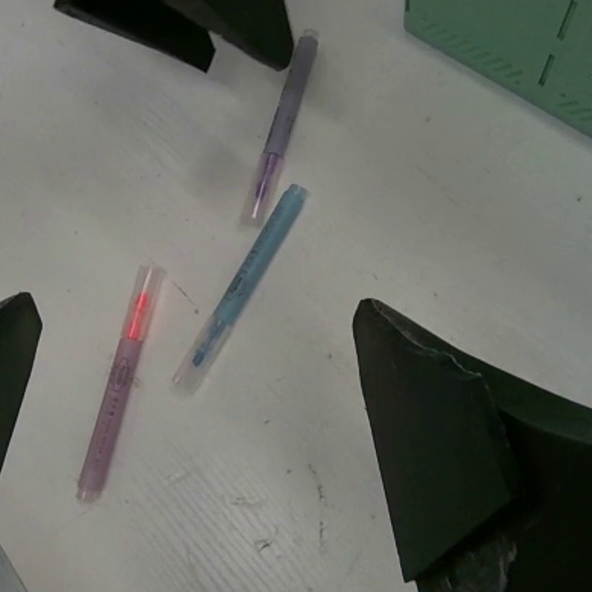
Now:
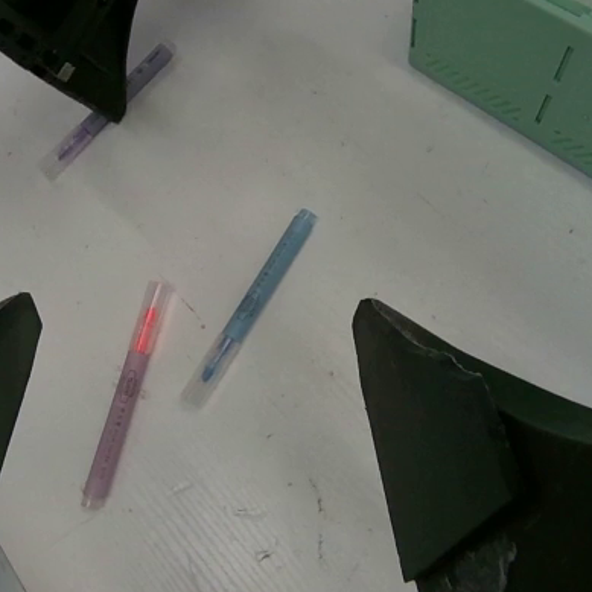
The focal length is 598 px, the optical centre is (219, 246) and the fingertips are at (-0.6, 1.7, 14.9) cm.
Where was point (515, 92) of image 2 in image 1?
[516, 53]
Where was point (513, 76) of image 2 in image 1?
[514, 37]
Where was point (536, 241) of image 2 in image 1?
[542, 211]
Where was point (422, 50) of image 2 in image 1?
[417, 14]
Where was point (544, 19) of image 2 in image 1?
out of view
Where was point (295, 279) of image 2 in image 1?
[288, 257]
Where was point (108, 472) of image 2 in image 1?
[103, 463]
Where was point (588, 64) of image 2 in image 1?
out of view
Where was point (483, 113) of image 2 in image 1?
[483, 78]
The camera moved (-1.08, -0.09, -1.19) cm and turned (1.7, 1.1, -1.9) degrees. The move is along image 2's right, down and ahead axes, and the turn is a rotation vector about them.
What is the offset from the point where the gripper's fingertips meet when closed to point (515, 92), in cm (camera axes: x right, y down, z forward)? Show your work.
Match in image 1: (516, 53)
Lens distortion: small
With the camera's turn undone = (516, 53) rotated by (-1.7, -1.1, 1.9) degrees = (505, 84)
Shift in x = 505 - 515 = -10 px
Pixels from centre = 505 - 219 = 286 px
Depth = (focal length * move right - pixels from centre * move ahead) / shift = (598 * (-1.08) - 286 * (-1.19)) / (-10) = (-645.84 - (-340.34)) / (-10) = -305.5 / (-10) = 30.6 cm
Right of the camera: about 15.3 cm
Down from the camera: about -8.0 cm
Offset = (right, down, depth) - fingertips = (15.3, -8.0, 30.6) - (-0.6, 1.7, 14.9) = (15.9, -9.7, 15.7) cm
If I closed now, would that point be between the fingertips? no
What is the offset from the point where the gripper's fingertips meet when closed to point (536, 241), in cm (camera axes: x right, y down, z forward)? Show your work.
Match in image 1: (542, 211)
Lens distortion: small
With the camera's turn undone = (542, 211) rotated by (-1.7, -1.1, 1.9) degrees = (528, 239)
Shift in x = 528 - 536 = -8 px, too small to triangulate
Estimated depth: about 29.9 cm
Right of the camera: about 16.0 cm
Down from the camera: about -0.3 cm
Offset = (right, down, depth) - fingertips = (16.0, -0.3, 29.9) - (-0.6, 1.7, 14.9) = (16.6, -2.0, 15.0) cm
If I closed now, would that point be between the fingertips? no
